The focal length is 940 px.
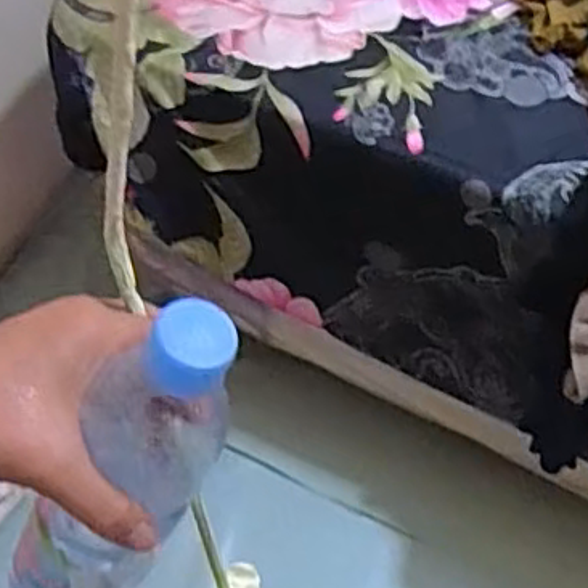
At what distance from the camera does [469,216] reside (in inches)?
38.36

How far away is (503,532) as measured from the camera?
1292 millimetres

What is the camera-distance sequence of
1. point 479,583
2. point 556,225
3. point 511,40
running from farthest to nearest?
point 479,583 → point 511,40 → point 556,225

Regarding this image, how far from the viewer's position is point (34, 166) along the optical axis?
57.57 inches

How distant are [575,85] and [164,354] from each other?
0.770 metres

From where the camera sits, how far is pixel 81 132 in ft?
3.852

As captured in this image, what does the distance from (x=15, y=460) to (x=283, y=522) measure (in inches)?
37.83

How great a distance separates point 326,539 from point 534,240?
1.845 ft

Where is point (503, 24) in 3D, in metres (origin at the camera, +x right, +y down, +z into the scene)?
(0.239, -0.306, 1.052)

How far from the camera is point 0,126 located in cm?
141.7

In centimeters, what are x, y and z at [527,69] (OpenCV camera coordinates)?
(25.8, -24.7, 101.7)

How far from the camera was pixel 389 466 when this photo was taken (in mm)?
1327

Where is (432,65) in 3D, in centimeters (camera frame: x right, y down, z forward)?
(15.4, -25.3, 102.5)

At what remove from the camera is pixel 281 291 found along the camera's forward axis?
1.186 m

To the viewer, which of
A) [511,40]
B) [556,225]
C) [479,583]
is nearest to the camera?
[556,225]

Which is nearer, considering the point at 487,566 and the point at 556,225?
the point at 556,225

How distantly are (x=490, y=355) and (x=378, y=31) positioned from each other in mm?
392

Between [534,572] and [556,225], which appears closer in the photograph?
[556,225]

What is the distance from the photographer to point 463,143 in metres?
0.971

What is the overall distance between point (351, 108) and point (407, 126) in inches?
2.54

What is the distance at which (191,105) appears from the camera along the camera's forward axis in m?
1.056

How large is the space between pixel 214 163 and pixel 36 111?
433mm

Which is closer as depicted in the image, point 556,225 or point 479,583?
point 556,225
